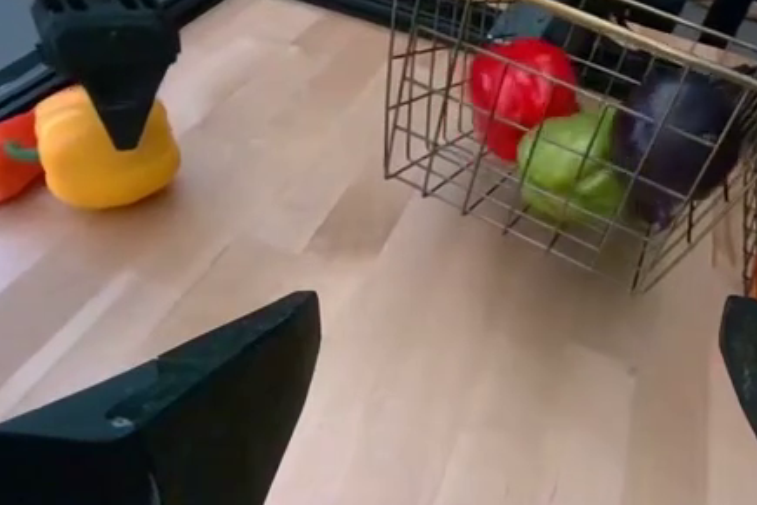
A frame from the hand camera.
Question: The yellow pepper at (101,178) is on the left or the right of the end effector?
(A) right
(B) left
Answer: (B)

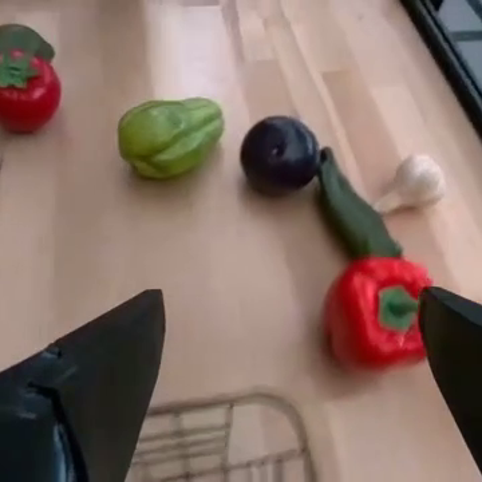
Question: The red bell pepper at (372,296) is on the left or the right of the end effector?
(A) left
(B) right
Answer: (B)

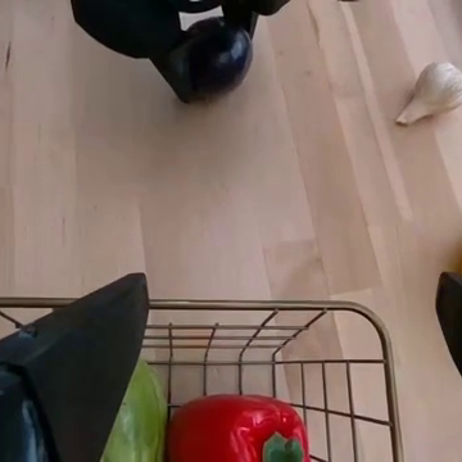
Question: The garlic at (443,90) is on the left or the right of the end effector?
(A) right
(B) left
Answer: (A)

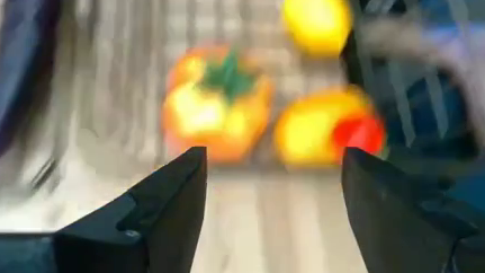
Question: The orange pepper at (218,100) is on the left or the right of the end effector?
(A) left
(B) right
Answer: (A)

